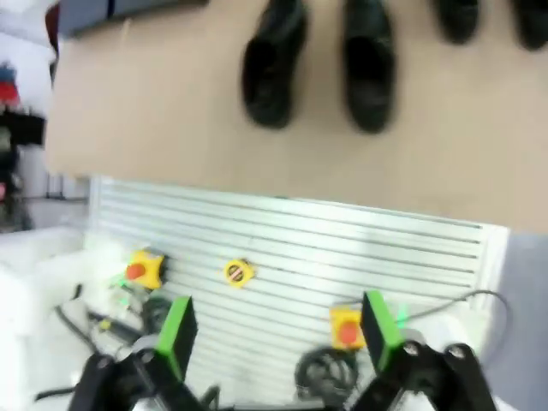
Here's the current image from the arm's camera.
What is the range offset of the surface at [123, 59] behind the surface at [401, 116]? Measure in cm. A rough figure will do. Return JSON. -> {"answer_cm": 15}
